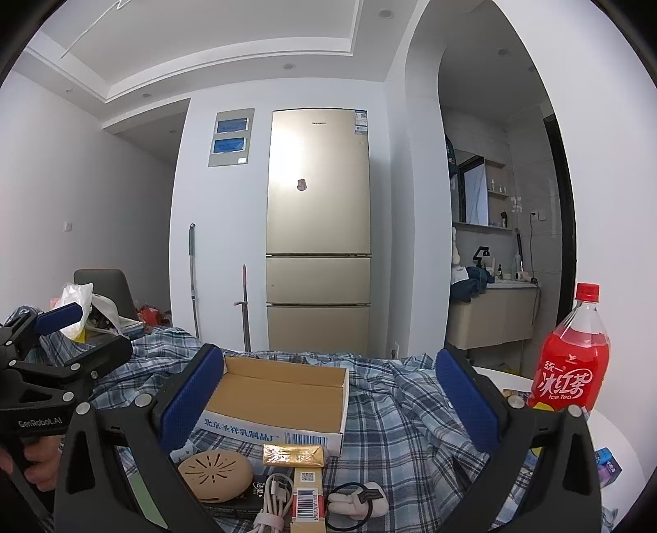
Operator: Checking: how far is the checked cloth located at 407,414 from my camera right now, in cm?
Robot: 30
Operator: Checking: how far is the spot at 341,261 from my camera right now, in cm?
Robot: 123
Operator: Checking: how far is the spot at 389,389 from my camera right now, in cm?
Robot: 38
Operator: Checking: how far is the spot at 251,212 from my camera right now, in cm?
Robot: 170
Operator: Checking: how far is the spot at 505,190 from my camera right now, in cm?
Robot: 170
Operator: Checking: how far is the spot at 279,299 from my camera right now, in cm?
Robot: 125
